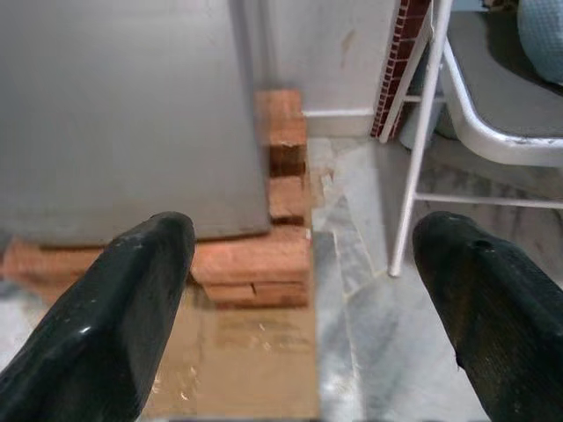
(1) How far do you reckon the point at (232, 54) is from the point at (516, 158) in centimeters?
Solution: 40.0
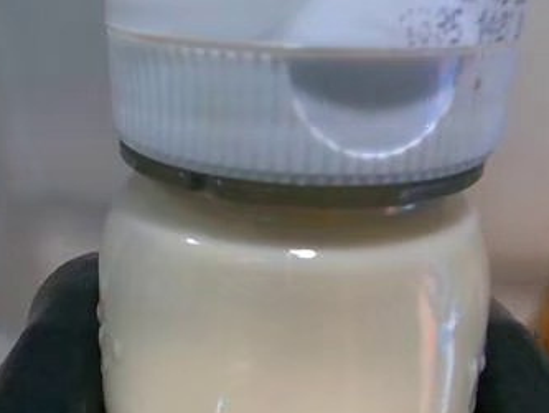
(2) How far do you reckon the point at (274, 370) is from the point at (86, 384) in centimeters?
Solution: 1.8
